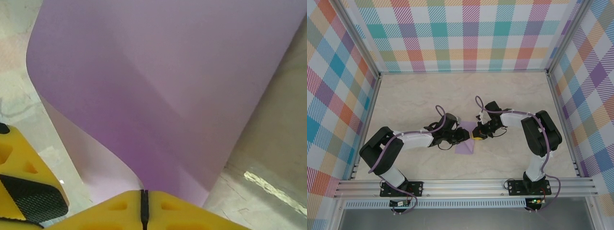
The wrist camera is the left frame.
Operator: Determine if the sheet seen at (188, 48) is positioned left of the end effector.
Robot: nope
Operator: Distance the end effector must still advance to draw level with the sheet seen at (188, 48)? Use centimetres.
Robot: 1.6 cm
